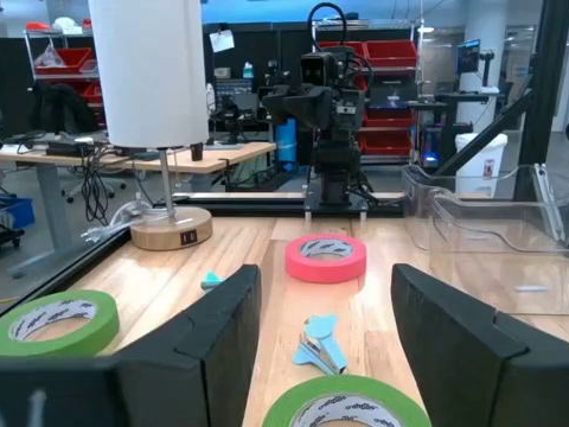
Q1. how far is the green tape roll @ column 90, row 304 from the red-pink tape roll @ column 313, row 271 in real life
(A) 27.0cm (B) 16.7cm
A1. A

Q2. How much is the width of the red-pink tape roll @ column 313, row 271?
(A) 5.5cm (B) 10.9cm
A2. B

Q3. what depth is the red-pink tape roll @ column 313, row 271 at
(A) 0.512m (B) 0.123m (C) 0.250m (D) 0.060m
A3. A

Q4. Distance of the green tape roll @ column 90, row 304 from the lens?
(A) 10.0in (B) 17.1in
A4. B

